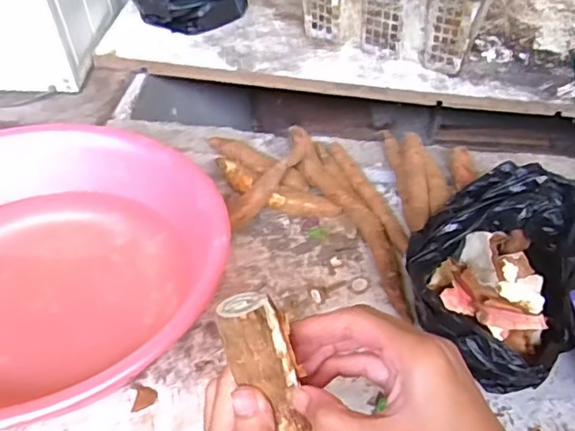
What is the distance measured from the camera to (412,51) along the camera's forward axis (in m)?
1.027

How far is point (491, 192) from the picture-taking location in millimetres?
700

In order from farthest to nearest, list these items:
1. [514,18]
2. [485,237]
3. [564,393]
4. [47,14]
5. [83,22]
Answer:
[514,18] → [83,22] → [47,14] → [485,237] → [564,393]

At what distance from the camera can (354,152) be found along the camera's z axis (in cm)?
92.6

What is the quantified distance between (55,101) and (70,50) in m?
0.081

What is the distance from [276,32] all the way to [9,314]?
0.667 meters

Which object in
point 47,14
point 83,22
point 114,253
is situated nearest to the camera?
point 114,253

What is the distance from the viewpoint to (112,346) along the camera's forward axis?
676 mm

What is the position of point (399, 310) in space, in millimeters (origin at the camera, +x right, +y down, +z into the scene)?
(138, 116, 686)

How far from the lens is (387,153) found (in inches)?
35.25

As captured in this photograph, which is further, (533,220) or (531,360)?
(533,220)

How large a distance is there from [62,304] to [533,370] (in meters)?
0.538

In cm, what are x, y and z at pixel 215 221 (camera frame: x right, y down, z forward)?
(-7.7, 0.8, 66.8)

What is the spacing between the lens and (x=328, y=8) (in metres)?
1.032

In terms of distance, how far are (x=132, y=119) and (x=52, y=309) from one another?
38.5 centimetres

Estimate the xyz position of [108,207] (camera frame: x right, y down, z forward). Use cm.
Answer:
(-22.9, -0.8, 80.9)

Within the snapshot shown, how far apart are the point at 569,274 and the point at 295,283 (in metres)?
0.336

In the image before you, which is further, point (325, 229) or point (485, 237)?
point (325, 229)

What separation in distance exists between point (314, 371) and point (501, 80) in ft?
2.827

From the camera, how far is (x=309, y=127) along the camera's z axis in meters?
1.681

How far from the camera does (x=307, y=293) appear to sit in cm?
72.2

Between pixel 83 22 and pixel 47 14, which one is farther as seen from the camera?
pixel 83 22

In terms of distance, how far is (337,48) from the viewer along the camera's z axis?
1.080m
